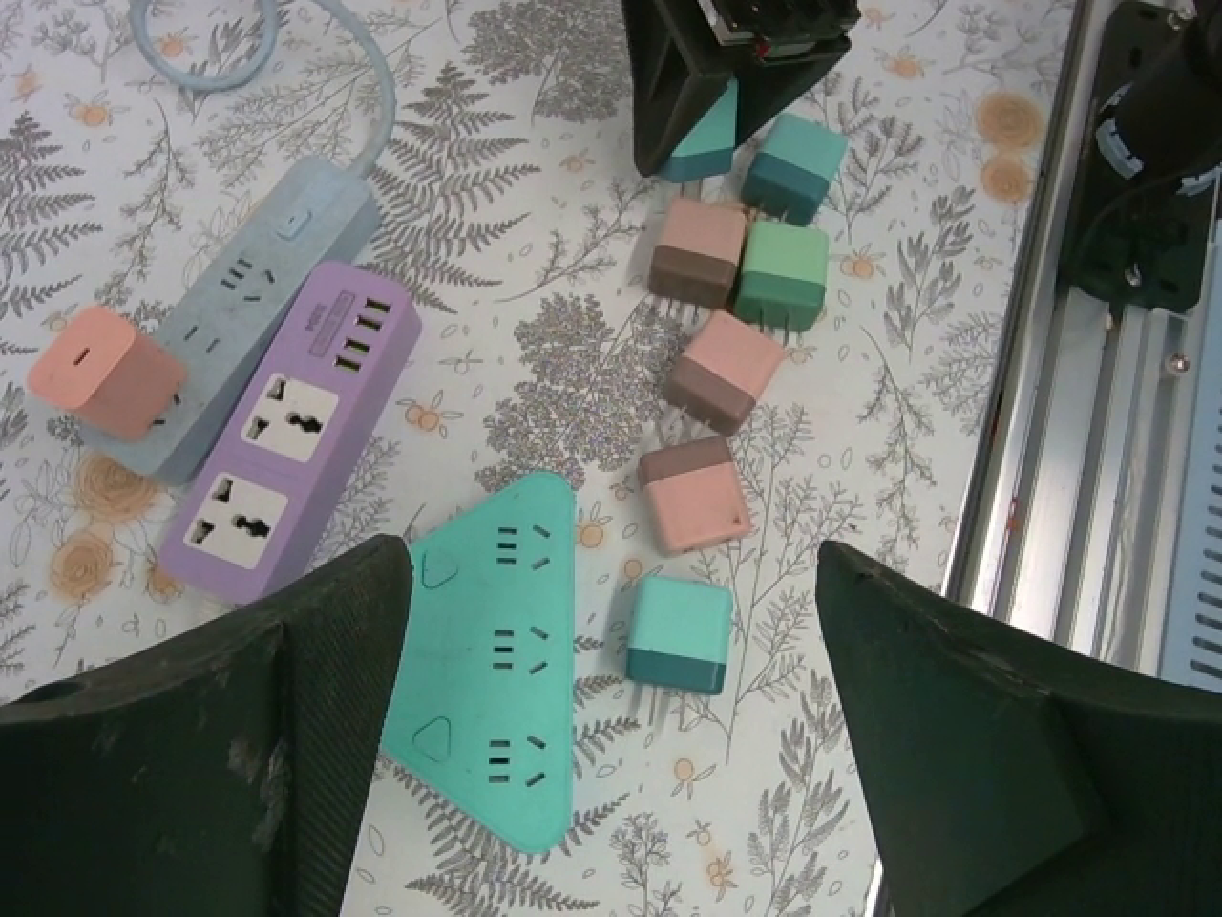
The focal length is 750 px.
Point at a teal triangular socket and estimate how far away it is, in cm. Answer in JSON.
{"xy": [482, 705], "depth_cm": 29.1}
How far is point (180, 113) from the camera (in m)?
0.409
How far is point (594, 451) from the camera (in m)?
0.360
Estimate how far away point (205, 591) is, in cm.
30.6
